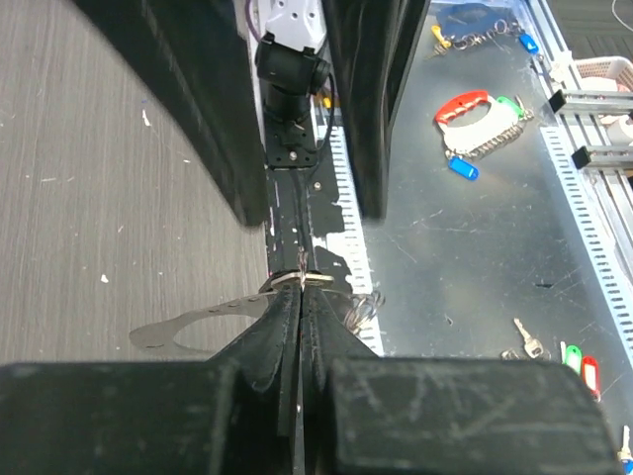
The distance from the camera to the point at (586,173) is 0.690 meters.
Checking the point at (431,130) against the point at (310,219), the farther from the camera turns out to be the point at (431,130).
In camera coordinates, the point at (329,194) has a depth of 0.586 meters.
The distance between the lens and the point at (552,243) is 0.622 meters.
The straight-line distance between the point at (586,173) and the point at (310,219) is 0.464 meters.
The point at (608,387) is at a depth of 0.547 meters.
